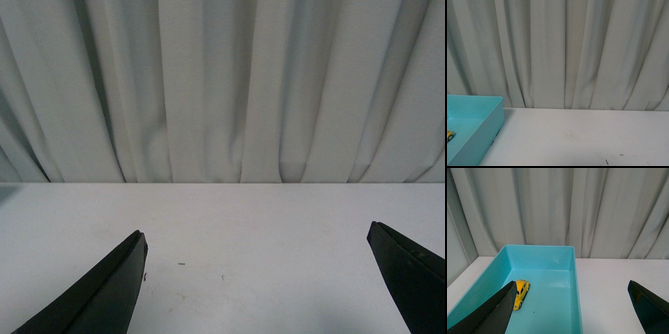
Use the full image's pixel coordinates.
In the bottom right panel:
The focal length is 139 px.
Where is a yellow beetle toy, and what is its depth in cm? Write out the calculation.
Pixel: (521, 293)
Opposite edges: (520, 307), (523, 280)
Span in the image = sqrt((523 - 520)^2 + (307 - 280)^2) = 27 px
Actual span: about 7.3 cm
Distance from the camera = focal length * actual span / span in the image = 139 * 7.3 / 27 = 37.6 cm
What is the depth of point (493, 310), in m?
0.070
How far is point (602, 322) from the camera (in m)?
0.344
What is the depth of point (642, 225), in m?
0.493
